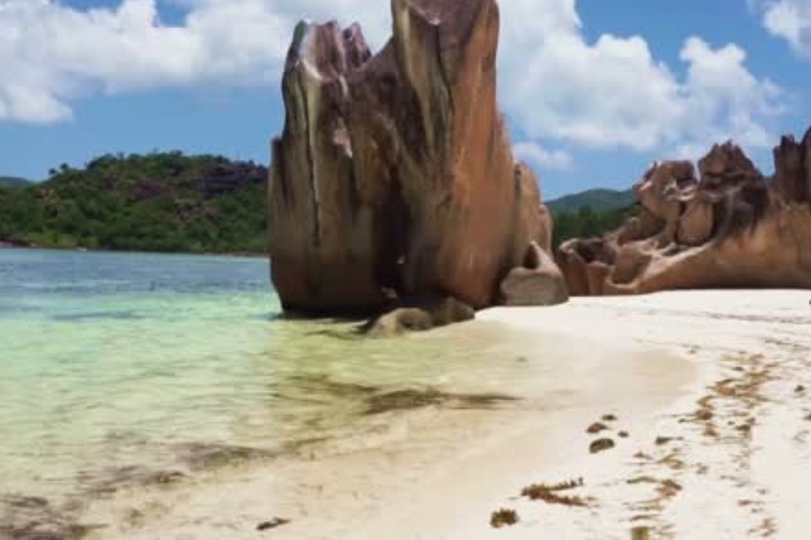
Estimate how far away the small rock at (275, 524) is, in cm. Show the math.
Endpoints: (256, 529), (287, 518)
Real size ≈ 16.3 cm
Size in the image = √((287 - 256)² + (529 - 518)²) = 33 px
Focal length ≈ 940 px
Distance from the camera = focal length × real size / size in the image = 940 × 16.3 / 33 = 464.3 cm
